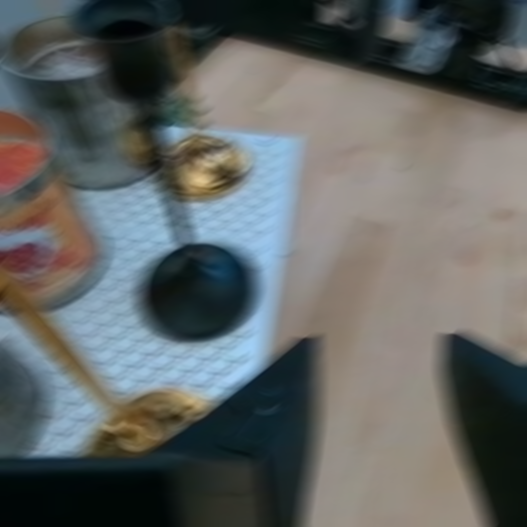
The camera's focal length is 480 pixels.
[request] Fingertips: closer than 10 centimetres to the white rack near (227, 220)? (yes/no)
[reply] no
